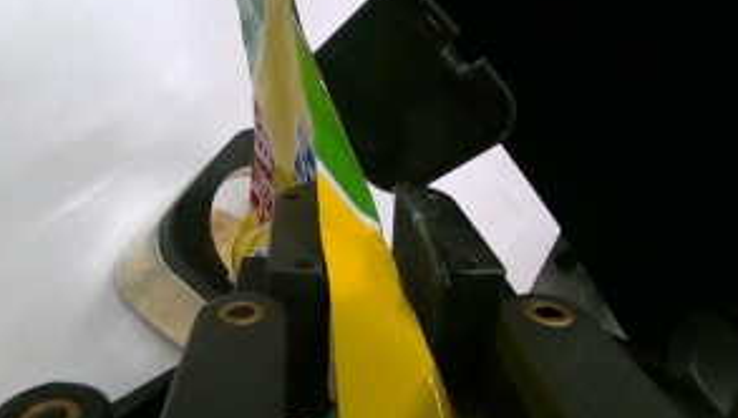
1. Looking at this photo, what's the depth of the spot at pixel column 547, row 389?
Close to 6 cm.
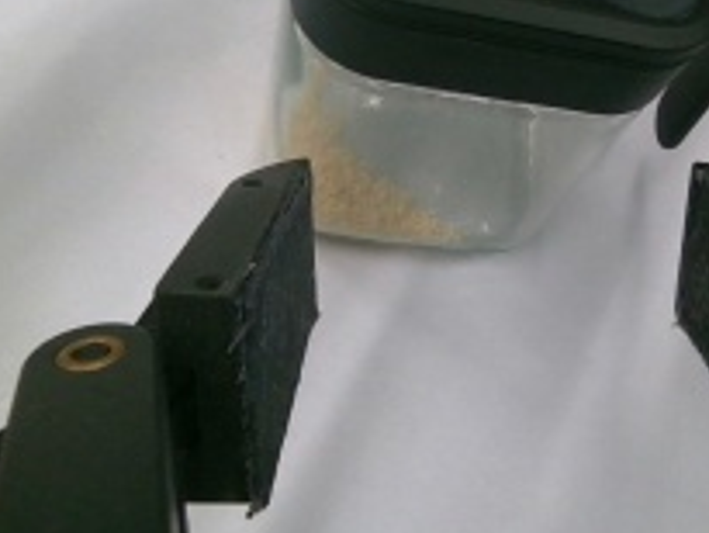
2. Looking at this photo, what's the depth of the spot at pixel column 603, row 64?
Close to 12 cm.
